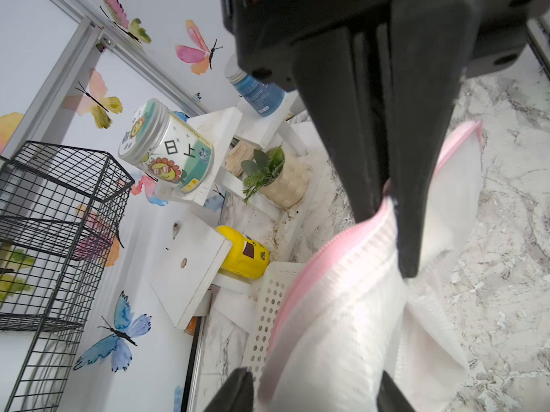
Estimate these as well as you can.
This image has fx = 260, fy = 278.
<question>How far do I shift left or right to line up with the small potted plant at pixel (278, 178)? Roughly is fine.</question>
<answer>Left by 5 cm.</answer>
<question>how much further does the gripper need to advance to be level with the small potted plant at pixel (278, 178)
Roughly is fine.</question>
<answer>43 cm.</answer>
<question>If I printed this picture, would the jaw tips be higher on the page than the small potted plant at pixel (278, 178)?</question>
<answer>No.</answer>
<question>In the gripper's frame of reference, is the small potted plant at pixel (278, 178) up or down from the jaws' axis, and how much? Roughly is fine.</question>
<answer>Down by 5 cm.</answer>
